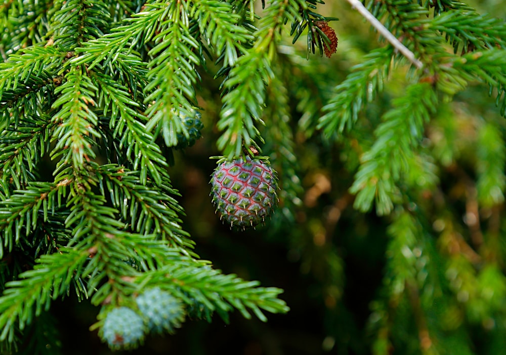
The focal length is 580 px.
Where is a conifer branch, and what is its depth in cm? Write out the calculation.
Pixel: (219, 289)
Edges: (144, 273), (287, 308)
Apparent size = sqrt((287 - 144)**2 + (308 - 273)**2) = 147 px
True size ~ 6.4 cm
Distance from the camera = focal length * true size / apparent size = 580 * 6.4 / 147 = 25.3 cm
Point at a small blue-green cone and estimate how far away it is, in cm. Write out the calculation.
Pixel: (161, 310)
Edges: (142, 293), (179, 326)
Apparent size = sqrt((179 - 142)**2 + (326 - 293)**2) = 50 px
True size ~ 2.1 cm
Distance from the camera = focal length * true size / apparent size = 580 * 2.1 / 50 = 24.4 cm
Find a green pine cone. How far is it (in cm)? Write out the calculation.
Pixel: (244, 191)
Edges: (243, 228), (246, 157)
Apparent size = sqrt((246 - 243)**2 + (228 - 157)**2) = 71 px
True size ~ 3.5 cm
Distance from the camera = focal length * true size / apparent size = 580 * 3.5 / 71 = 28.6 cm
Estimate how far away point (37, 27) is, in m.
0.354
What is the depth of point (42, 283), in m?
0.250
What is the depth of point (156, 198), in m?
0.285
